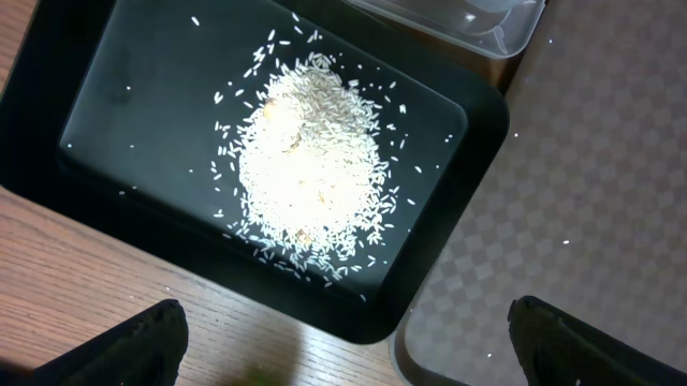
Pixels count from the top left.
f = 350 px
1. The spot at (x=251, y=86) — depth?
238 mm
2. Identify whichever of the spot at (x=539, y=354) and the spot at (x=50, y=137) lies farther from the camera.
The spot at (x=50, y=137)
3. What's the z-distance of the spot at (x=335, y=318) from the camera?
247 mm
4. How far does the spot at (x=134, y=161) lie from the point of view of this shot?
243 mm
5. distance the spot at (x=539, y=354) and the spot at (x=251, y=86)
222 mm
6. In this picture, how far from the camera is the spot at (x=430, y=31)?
236 mm
